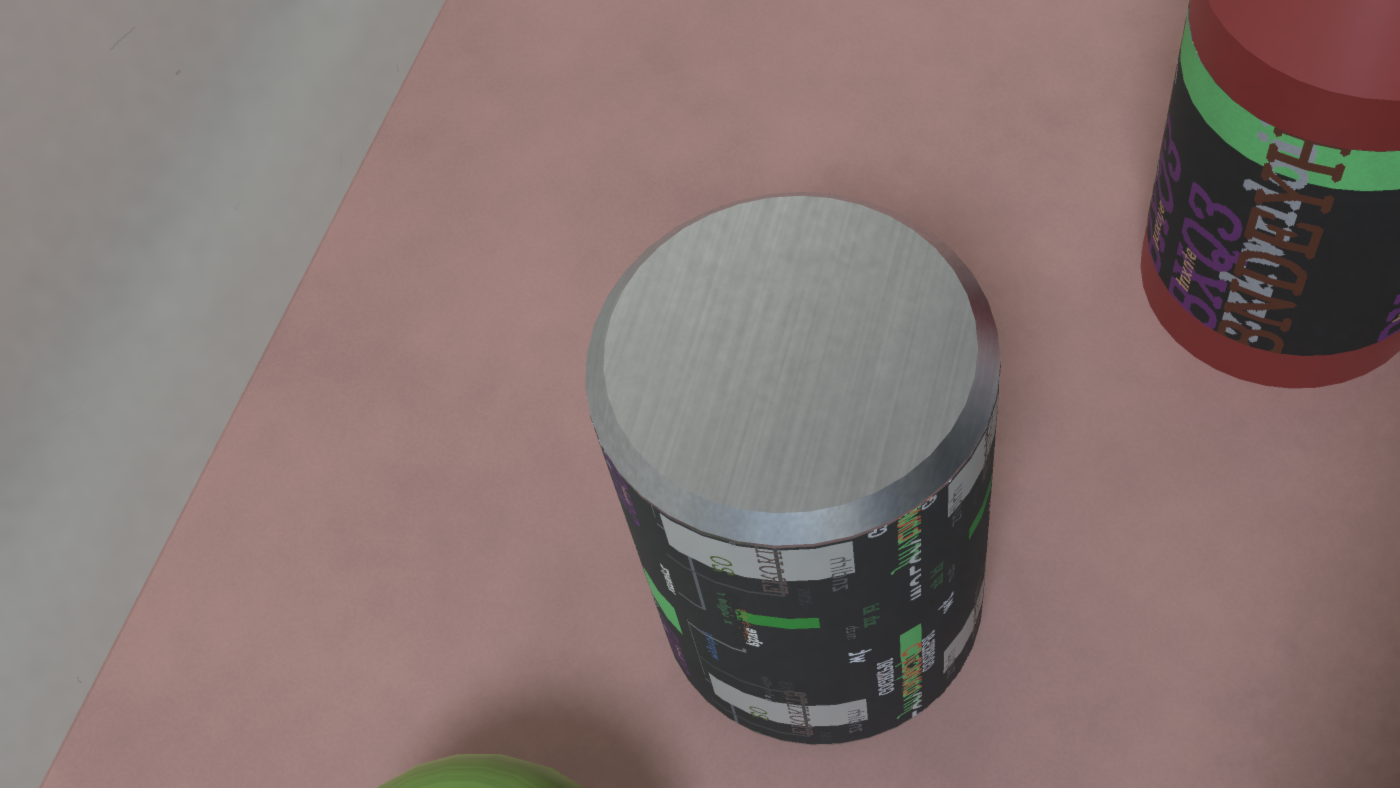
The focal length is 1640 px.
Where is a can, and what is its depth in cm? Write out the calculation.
Position in the image: (804, 457)
Opposite edges: (603, 453), (991, 482)
Apparent span = √((991 − 603)² + (482 − 453)²) = 389 px
True span ≈ 7.1 cm
Distance = focal length × true span ÷ apparent span = 1640 × 7.1 ÷ 389 = 29.9 cm
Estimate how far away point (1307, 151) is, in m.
0.325
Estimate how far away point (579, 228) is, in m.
0.447
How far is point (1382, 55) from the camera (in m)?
0.304
